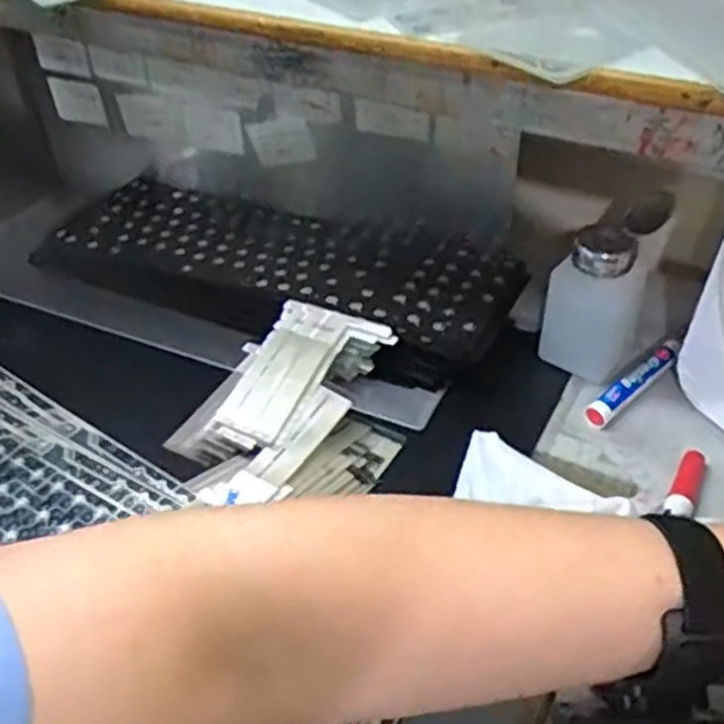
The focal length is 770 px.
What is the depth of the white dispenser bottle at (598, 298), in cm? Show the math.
Edges: (661, 190), (596, 384)
Physical size: about 14.1 cm
Size in the image = sqrt((661 - 596)^2 + (384 - 190)^2) = 205 px
Distance from the camera = focal length * physical size / size in the image = 770 * 14.1 / 205 = 53.0 cm
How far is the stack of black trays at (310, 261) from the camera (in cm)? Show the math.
Edges: (90, 203), (497, 336)
Physical size: about 34.2 cm
Size in the image = sqrt((497 - 90)^2 + (336 - 203)^2) = 428 px
Distance from the camera = focal length * physical size / size in the image = 770 * 34.2 / 428 = 61.5 cm
